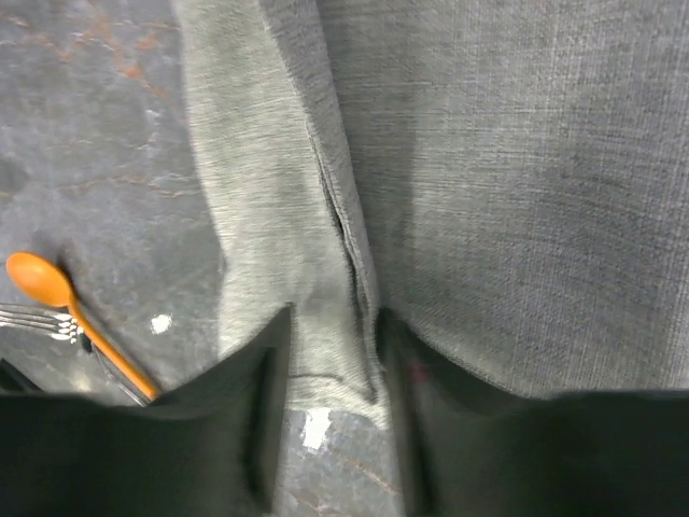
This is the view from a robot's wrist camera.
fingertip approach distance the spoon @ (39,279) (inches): 3
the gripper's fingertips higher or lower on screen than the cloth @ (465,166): lower
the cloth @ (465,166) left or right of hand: right
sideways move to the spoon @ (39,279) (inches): left 8
